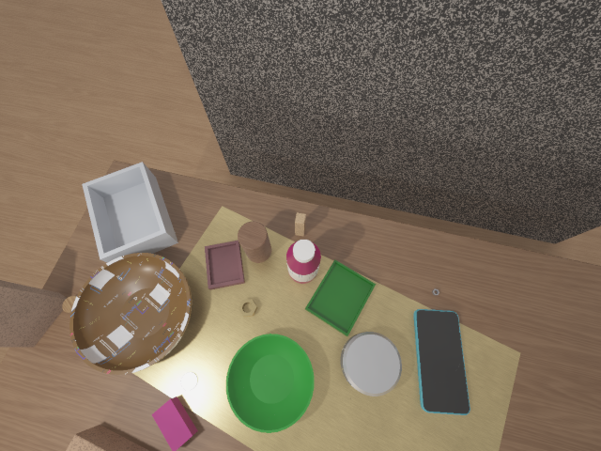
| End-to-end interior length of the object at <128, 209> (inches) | 5.2 |
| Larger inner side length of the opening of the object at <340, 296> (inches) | 3.5 |
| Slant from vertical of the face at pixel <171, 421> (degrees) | 90 |
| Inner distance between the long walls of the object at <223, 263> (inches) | 1.9 |
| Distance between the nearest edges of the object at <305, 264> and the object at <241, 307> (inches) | 2.8 |
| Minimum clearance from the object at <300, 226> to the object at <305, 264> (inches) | 1.3 |
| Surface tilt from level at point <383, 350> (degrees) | 0 |
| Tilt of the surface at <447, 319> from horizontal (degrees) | 0 |
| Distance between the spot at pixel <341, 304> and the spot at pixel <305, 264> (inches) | 4.6 |
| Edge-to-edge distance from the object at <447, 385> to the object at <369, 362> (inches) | 1.3 |
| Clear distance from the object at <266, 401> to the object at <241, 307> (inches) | 1.6 |
